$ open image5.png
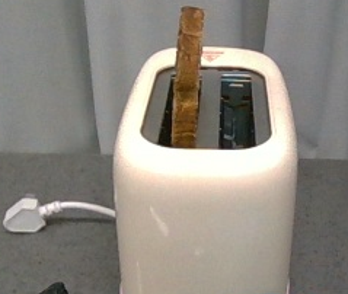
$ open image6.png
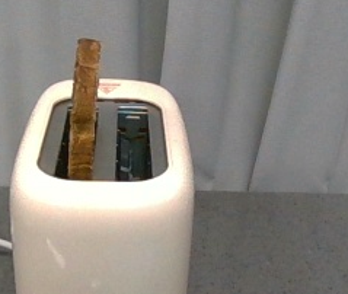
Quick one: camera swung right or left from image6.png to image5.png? Left.
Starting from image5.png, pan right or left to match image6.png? Right.
